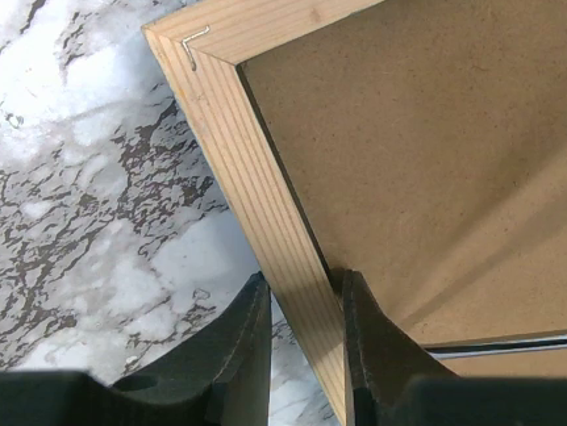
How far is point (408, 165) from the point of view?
14.3cm

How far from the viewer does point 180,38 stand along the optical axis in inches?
4.56

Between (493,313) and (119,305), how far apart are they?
0.118 metres

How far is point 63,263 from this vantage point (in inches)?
5.66

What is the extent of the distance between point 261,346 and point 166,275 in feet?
0.217

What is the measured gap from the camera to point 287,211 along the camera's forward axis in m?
0.131

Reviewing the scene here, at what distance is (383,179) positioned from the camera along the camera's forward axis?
143mm

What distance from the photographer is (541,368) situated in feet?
0.585

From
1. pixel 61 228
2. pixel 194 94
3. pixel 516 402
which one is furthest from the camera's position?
pixel 61 228

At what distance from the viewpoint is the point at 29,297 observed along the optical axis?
0.145 metres

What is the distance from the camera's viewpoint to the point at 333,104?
0.437 ft

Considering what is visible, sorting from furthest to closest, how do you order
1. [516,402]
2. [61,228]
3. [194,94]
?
[61,228], [194,94], [516,402]

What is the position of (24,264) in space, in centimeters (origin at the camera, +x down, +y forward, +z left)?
(1.4, 14.2, 6.8)

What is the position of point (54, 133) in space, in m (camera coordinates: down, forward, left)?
(-0.020, 0.132, 0.056)

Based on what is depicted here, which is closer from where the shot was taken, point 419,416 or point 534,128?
point 419,416

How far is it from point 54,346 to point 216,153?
0.077 metres

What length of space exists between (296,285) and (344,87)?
0.175ft

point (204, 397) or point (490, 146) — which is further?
point (490, 146)

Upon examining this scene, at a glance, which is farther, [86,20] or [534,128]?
[534,128]

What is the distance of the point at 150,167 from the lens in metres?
0.139

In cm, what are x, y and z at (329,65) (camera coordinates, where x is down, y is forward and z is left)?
(-3.7, 13.0, -1.2)

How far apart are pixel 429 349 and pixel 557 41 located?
9.7 cm

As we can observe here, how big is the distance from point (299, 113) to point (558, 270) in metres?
0.104
